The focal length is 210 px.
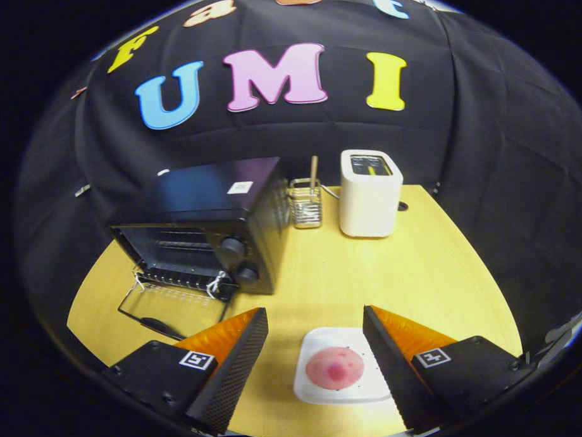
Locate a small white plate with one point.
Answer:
(312,388)

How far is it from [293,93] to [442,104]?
635 millimetres

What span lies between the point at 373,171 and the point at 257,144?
0.516m

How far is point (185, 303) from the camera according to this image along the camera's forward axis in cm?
35.8

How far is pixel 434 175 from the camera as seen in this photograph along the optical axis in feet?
2.611

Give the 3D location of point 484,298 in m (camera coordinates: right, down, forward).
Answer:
(0.368, 0.178, 0.236)

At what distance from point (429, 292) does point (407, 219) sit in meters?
0.260

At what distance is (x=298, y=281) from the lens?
0.380m

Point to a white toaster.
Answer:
(370, 192)

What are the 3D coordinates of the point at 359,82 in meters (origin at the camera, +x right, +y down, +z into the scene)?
(0.227, -0.588, 0.579)

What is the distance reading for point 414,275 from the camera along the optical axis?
33.8 cm

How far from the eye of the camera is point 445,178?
77.4cm

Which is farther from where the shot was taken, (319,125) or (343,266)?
(319,125)

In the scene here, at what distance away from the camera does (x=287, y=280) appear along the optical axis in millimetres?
386

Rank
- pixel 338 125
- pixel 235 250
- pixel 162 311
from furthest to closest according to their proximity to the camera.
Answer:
pixel 338 125 → pixel 162 311 → pixel 235 250

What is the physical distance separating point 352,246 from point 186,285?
1.187ft

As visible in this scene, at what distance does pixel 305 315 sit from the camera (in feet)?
1.023

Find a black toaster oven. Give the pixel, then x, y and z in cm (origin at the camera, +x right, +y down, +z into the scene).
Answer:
[205,223], at (-11.3, 0.7, 25.8)

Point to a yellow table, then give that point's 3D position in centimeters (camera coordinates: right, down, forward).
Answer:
(350, 274), at (11.3, 12.4, 37.5)

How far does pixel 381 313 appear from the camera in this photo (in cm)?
11.6

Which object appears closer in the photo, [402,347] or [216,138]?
[402,347]

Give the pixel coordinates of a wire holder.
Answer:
(305, 204)
